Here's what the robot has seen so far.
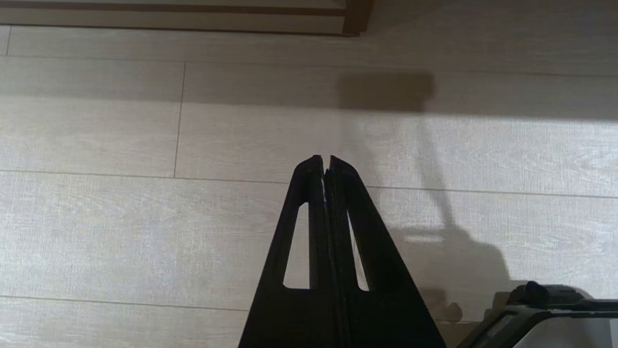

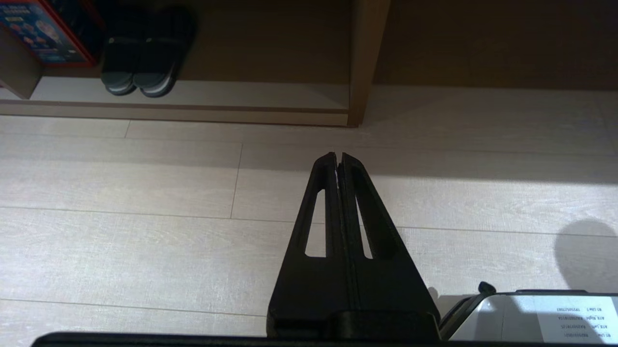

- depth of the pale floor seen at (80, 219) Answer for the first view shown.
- By my estimate, the pale floor seen at (80, 219) is 612 mm from the camera.
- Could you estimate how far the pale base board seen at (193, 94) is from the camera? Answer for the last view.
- The depth at the pale base board seen at (193, 94) is 758 mm.
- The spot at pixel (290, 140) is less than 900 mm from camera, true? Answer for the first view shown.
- yes
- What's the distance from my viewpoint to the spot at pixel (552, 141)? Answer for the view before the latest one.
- Measured from the camera, the spot at pixel (552, 141) is 648 mm away.
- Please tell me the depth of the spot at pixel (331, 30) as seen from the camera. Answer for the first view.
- The distance between the lens and the spot at pixel (331, 30) is 654 mm.
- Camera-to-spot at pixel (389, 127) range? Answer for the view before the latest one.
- The estimated depth of the spot at pixel (389, 127) from the camera is 647 mm.
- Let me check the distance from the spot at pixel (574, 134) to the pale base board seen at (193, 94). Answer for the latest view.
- Measured point to point, the spot at pixel (574, 134) and the pale base board seen at (193, 94) are 937 mm apart.
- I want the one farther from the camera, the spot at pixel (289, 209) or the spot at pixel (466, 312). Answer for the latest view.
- Of the spot at pixel (289, 209) and the spot at pixel (466, 312), the more distant from the viewpoint is the spot at pixel (289, 209).
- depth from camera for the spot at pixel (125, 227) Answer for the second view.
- The distance between the lens and the spot at pixel (125, 227) is 711 mm.
